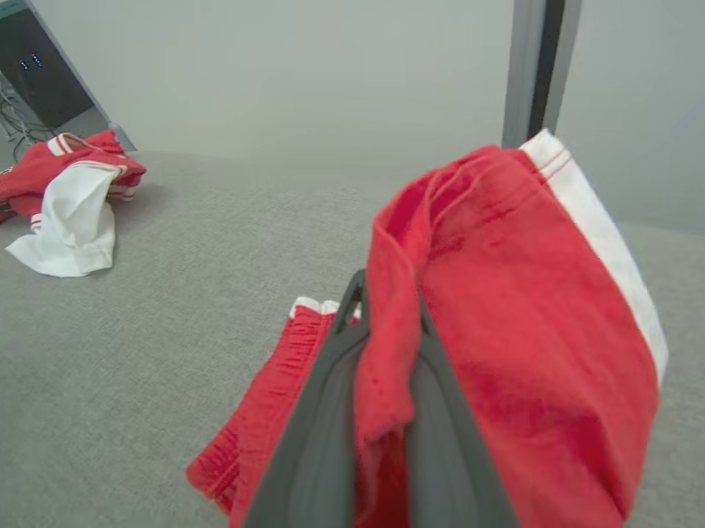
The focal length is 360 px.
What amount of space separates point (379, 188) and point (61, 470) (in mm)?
294

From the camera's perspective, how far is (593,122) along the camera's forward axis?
0.44 metres

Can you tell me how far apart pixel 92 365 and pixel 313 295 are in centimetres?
15.0

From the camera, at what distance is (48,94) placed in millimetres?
1595

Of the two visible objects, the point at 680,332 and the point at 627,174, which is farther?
the point at 627,174

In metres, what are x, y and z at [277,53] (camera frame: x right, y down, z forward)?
(-0.123, -0.348, 0.596)

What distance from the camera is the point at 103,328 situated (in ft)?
0.88

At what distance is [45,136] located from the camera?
65.40 inches

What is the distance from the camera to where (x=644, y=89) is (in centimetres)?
38.4

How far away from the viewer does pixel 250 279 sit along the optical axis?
0.27m

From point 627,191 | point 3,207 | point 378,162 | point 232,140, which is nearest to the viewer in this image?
point 3,207

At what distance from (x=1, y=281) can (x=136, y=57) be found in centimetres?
62.5

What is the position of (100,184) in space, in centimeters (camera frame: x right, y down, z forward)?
(-22.1, -7.0, 33.1)

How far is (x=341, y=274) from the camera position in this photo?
258 mm

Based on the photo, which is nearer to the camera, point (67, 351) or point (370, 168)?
point (67, 351)

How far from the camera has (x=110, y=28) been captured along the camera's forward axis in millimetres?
737

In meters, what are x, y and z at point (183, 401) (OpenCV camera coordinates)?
(-0.096, 0.078, 0.213)

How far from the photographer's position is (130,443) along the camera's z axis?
0.20 metres

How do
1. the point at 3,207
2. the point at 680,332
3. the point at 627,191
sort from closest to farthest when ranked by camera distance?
the point at 680,332
the point at 3,207
the point at 627,191

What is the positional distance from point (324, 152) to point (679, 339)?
630 millimetres

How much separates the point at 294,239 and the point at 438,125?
1.199 feet

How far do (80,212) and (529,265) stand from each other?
357mm

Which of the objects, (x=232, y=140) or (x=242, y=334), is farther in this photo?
(x=232, y=140)
